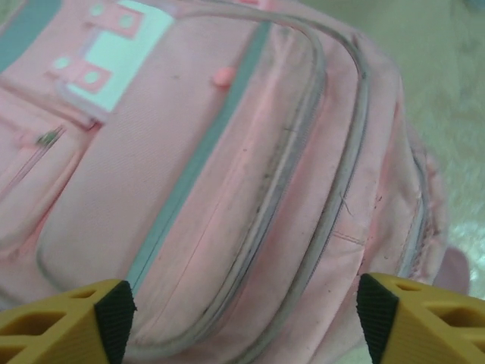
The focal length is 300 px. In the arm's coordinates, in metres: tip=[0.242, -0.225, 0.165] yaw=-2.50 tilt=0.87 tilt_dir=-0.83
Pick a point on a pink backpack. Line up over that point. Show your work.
Pink backpack: at (220, 155)
Where the gripper would land: (261, 298)
Offset right in the picture ≈ -0.021 m
Offset up in the picture ≈ 0.078 m
Picture right, in the arm's axes = (cos(yaw), sin(yaw)) = (cos(-2.50), sin(-2.50)) = (-0.801, -0.598)
Picture up, in the arm's axes = (-sin(yaw), cos(yaw)) = (0.598, -0.801)
Move = offset right * picture right + offset up * picture up = -0.021 * (-0.801, -0.598) + 0.078 * (0.598, -0.801) = (0.063, -0.050) m
Goal = tip + move = (0.242, -0.225) + (0.063, -0.050) = (0.305, -0.275) m
Length of the move = sqrt(0.063^2 + (-0.050)^2) = 0.080 m
Lined up to begin with (within 0.02 m)? 0.080 >= 0.02, so no
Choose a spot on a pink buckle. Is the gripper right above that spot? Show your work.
Pink buckle: at (76, 71)
Where the gripper would land: (261, 298)
Offset right in the picture ≈ -0.144 m
Offset up in the picture ≈ 0.171 m
Picture right, in the arm's axes = (cos(yaw), sin(yaw)) = (cos(-2.50), sin(-2.50)) = (-0.801, -0.598)
Picture up, in the arm's axes = (-sin(yaw), cos(yaw)) = (0.598, -0.801)
Move = offset right * picture right + offset up * picture up = -0.144 * (-0.801, -0.598) + 0.171 * (0.598, -0.801) = (0.218, -0.051) m
Goal = tip + move = (0.242, -0.225) + (0.218, -0.051) = (0.460, -0.276) m
Length of the move = sqrt(0.218^2 + (-0.051)^2) = 0.224 m
Lined up (within 0.02 m)? 0.224 >= 0.02, so no
